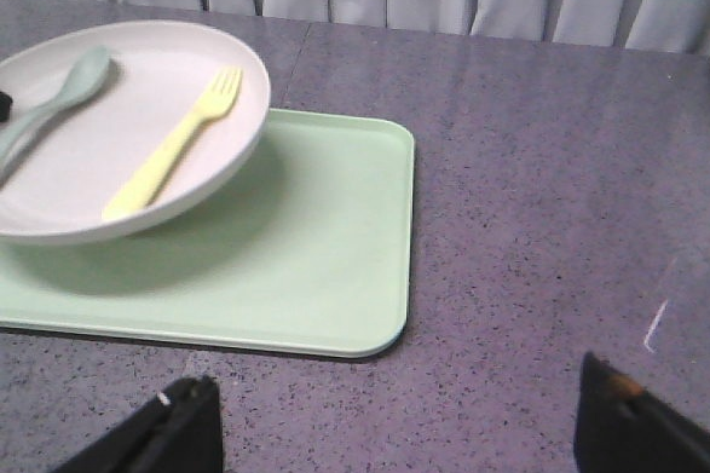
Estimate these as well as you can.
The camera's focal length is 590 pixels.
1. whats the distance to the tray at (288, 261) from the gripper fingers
30.1 centimeters away.
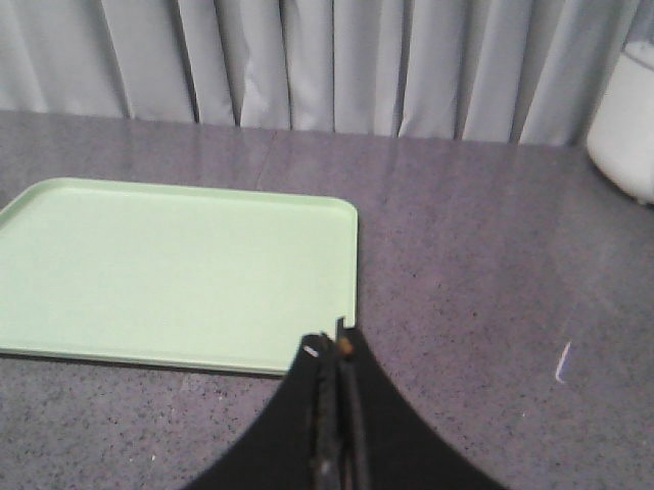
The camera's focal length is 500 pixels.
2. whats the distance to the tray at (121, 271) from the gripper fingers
40.6 centimeters away.
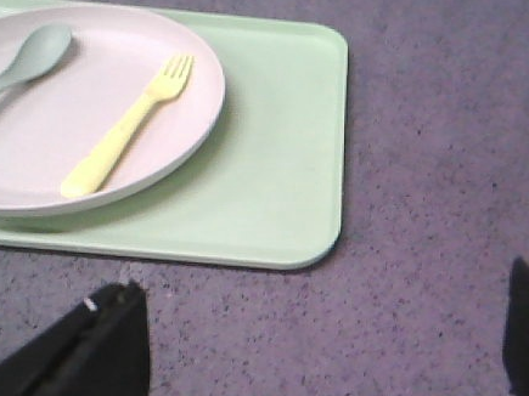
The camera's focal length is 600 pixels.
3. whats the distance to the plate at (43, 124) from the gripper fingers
37.5 centimeters away.
